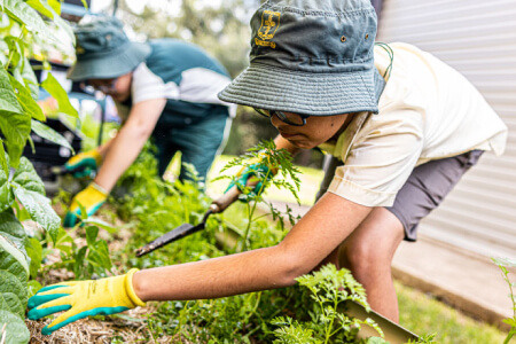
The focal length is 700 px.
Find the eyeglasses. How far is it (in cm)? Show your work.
Pixel: (284, 116)
Edge pixels: (255, 110), (305, 120)
Size in pixels = √((305 − 255)² + (120 − 110)²) = 51 px
Actual size ≈ 9.2 cm
Distance from the camera = focal length × actual size / size in pixels = 700 × 9.2 / 51 = 126.3 cm
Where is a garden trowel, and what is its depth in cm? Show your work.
Pixel: (189, 227)
Edge pixels: (137, 256), (240, 193)
Size in pixels = √((240 − 137)² + (256 − 193)²) = 121 px
Actual size ≈ 28.2 cm
Distance from the camera = focal length × actual size / size in pixels = 700 × 28.2 / 121 = 163.1 cm
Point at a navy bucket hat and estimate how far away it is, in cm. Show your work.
Pixel: (104, 51)
Edge pixels: (76, 54), (148, 45)
Size in pixels = √((148 − 76)² + (54 − 45)²) = 73 px
Actual size ≈ 21.8 cm
Distance from the camera = focal length × actual size / size in pixels = 700 × 21.8 / 73 = 209.0 cm
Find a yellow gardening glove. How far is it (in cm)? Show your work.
Pixel: (84, 299)
Edge pixels: (29, 311), (133, 290)
Size in pixels = √((133 − 29)² + (311 − 290)²) = 106 px
Actual size ≈ 19.1 cm
Distance from the camera = focal length × actual size / size in pixels = 700 × 19.1 / 106 = 126.1 cm
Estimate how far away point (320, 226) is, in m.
1.24
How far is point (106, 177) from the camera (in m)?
2.03
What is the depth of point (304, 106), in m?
1.18
